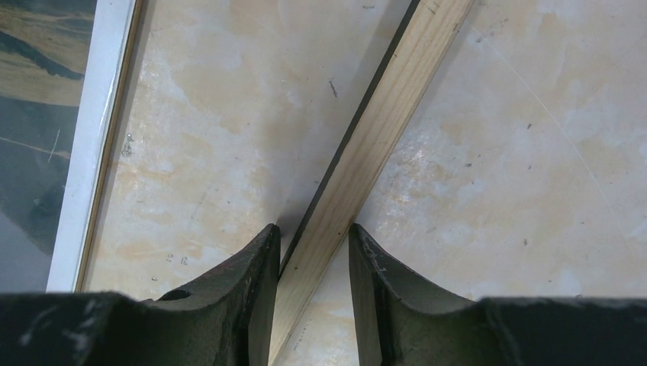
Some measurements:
closest to lens, point 545,42 or point 247,252 = point 247,252
distance from camera to point 277,187 (centimeters) = 15
depth at point 542,142 (centimeters) = 14
point 427,145 camera depth (centimeters) = 14
point 398,247 distance to camera (centimeters) = 15
point 548,139 depth value (centimeters) = 14
